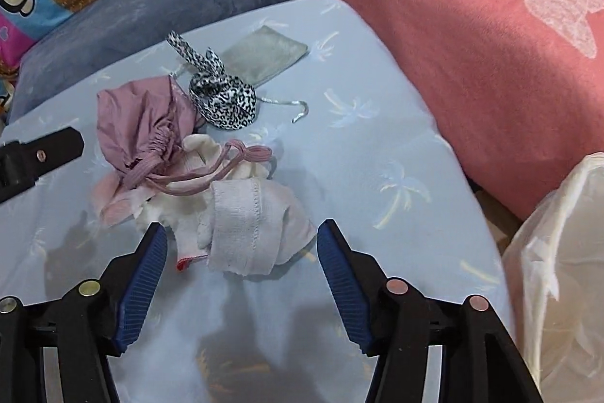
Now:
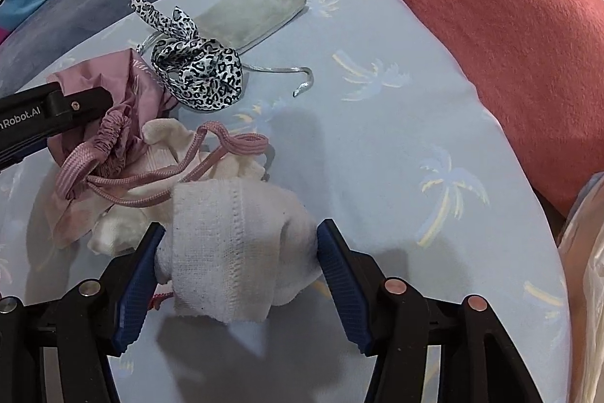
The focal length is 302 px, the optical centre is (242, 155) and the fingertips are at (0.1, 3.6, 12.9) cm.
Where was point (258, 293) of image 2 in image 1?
[267, 257]
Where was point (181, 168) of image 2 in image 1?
[212, 170]
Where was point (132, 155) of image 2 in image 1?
[173, 159]
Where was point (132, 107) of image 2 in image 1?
[172, 123]
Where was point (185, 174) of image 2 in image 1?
[214, 174]
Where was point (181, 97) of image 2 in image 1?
[210, 118]
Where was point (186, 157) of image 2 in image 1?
[216, 163]
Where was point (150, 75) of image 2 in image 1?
[187, 99]
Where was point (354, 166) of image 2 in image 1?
[332, 172]
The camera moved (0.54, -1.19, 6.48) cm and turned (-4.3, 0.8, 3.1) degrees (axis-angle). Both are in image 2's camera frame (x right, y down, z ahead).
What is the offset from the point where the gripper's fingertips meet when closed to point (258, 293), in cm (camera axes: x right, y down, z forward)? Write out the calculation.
In image 1: (267, 257)
Lens distortion: too large to triangulate
Depth by eye ≈ 9.9 cm
Right of the camera ≈ 0.6 cm
Down from the camera ≈ 4.9 cm
From the fingertips = (right, down, depth) - fingertips = (0.6, 4.9, 9.9) - (0.1, 3.6, 12.9) = (0.5, 1.3, -3.0) cm
Would closing now pinch that exact spot? maybe
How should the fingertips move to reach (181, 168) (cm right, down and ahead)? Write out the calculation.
In image 1: (212, 170)
Lens distortion: small
Corrected for the turn = (212, 170) rotated by (4.3, -0.8, -3.1) degrees = (208, 149)
Shift in x = 208 - 181 = 27 px
Pixels from centre = 208 - 242 = -34 px
Depth = (focal length · move right - pixels from centre · move ahead) / shift = (302 · 0.54 - (-34) · 6.48) / 27 = (163.08 - (-220.32)) / 27 = 383.4 / 27 = 14.2 cm
Right of the camera = (x - centre x) · depth / focal length = (181 - 242) · 14.2 / 302 = -2.9 cm
Down from the camera = (y - centre y) · depth / focal length = (168 - 155) · 14.2 / 302 = 0.6 cm
From the fingertips = (right, down, depth) - fingertips = (-2.9, 0.6, 14.2) - (0.1, 3.6, 12.9) = (-3.0, -3.0, 1.3) cm
Would closing now pinch that exact spot? no
